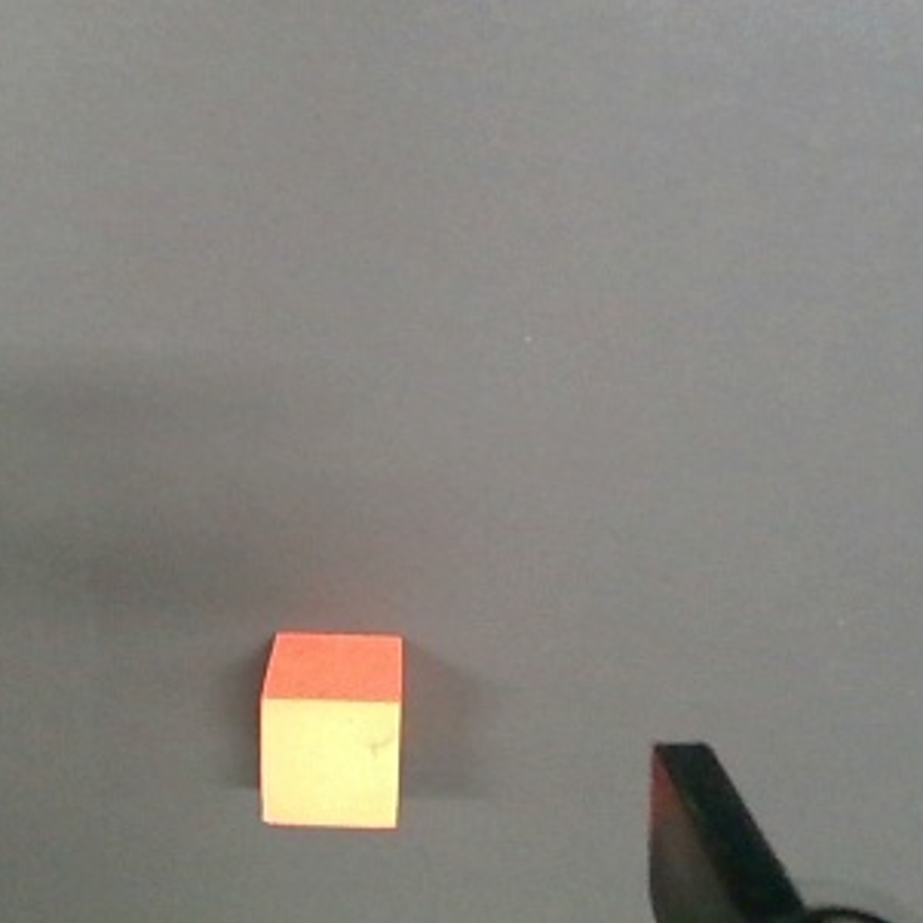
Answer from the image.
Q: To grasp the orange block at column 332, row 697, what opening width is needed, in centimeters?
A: 6.0
